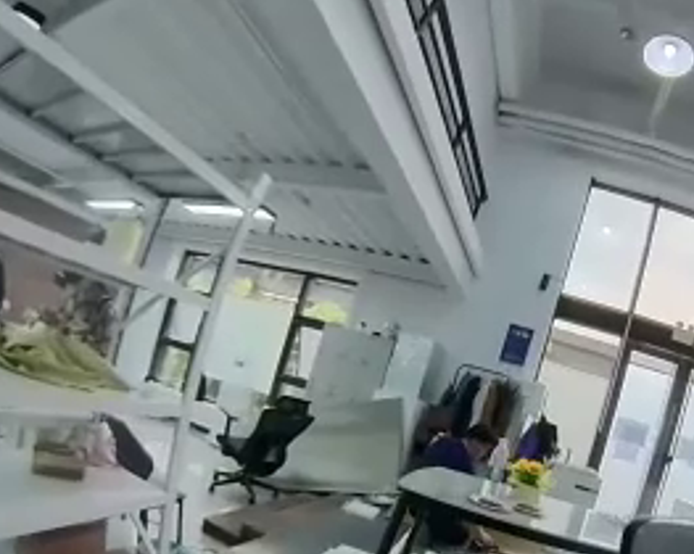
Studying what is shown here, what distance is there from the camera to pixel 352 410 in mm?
4291

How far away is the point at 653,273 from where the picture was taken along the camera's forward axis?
4.19 metres

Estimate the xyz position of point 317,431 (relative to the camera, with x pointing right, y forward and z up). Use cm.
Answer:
(-38.4, 428.7, -163.5)

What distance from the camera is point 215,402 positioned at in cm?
601.7

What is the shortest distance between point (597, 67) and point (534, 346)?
3967 mm

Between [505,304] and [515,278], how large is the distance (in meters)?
0.38

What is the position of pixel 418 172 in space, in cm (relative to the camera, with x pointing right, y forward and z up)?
(48.4, 303.0, 77.0)

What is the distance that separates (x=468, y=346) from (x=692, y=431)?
3044 mm

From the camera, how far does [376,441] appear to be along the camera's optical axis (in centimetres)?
400.5

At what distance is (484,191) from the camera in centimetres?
518.3

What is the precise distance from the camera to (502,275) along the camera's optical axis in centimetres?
481.5

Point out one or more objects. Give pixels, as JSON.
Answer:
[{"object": "table", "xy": [526, 510]}]

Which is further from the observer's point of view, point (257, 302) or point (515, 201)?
point (257, 302)

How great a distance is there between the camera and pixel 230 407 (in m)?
5.36

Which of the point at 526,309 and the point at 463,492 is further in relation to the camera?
the point at 526,309

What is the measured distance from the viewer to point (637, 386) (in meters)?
3.77

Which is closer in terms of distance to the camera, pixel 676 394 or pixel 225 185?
pixel 225 185

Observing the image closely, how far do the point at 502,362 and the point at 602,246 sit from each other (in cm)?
209.6
